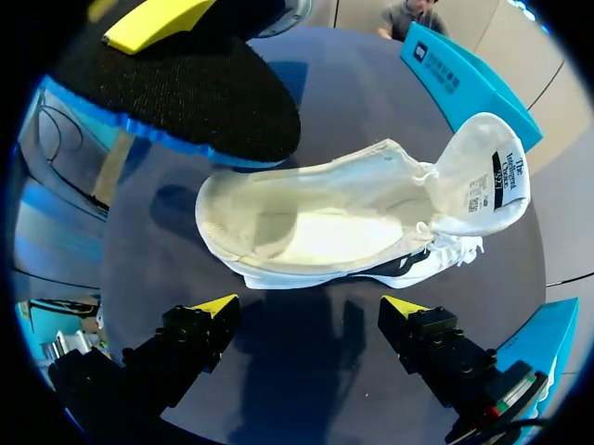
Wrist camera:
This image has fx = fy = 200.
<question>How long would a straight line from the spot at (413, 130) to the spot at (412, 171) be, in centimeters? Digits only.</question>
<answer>22.1</answer>
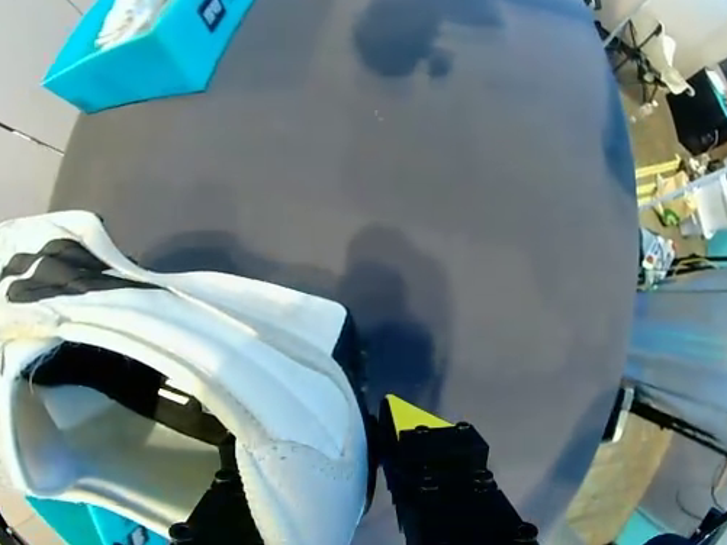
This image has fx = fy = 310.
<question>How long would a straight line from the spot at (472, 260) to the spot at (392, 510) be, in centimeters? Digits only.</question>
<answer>31.9</answer>
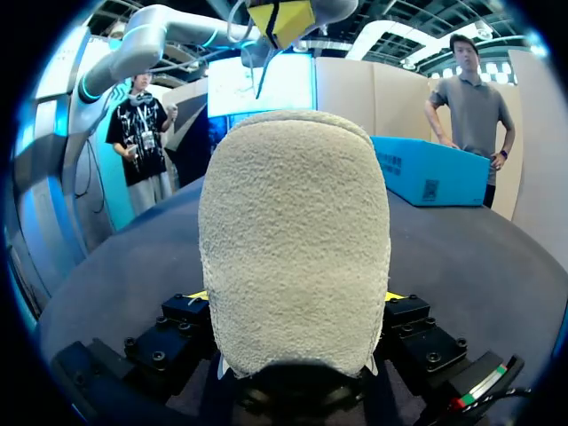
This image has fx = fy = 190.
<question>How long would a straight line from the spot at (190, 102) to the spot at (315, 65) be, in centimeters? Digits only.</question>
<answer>162.0</answer>
